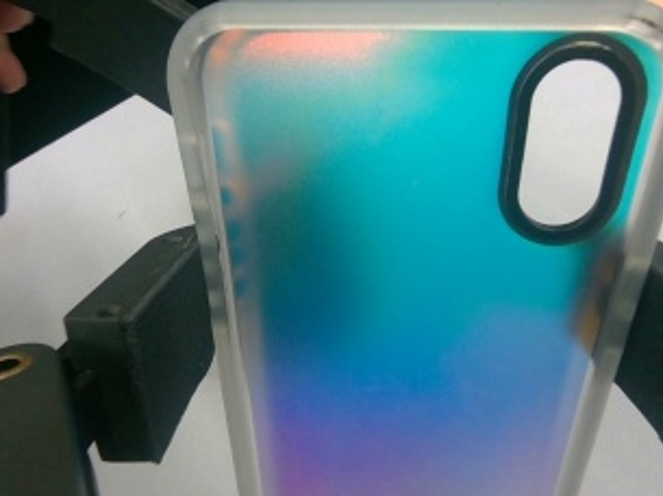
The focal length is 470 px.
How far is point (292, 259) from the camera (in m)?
0.073
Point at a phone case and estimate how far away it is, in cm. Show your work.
Location: (422, 312)
Edge pixels: (205, 262), (648, 262)
Apparent size = 648 - 205 = 443 px
True size ~ 7.0 cm
Distance from the camera = focal length * true size / apparent size = 470 * 7.0 / 443 = 7.4 cm
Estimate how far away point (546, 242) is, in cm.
7.0
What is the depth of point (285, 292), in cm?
7.6
